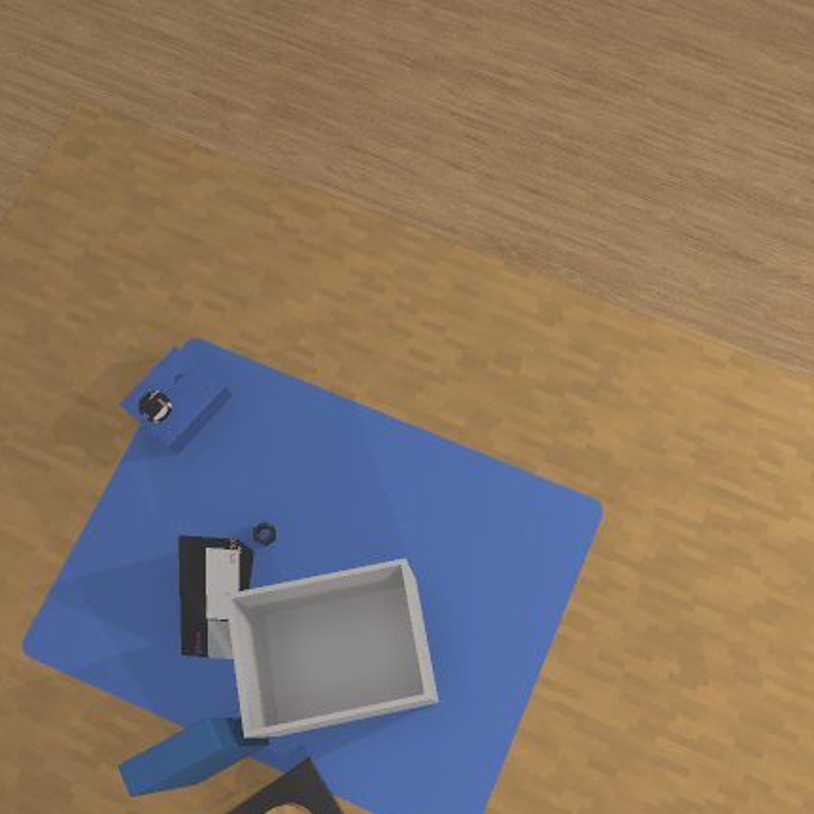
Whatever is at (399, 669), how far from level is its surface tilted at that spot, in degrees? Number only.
0
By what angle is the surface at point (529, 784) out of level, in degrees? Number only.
0
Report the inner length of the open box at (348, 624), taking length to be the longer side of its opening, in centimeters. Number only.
14.1
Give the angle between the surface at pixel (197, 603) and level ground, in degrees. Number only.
30
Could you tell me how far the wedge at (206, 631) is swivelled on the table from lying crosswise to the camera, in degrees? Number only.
84
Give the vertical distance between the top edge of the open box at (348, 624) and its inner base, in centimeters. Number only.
11.4
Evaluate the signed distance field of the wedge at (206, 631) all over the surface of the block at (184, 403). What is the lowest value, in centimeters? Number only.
9.7
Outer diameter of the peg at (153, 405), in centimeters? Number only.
2.9
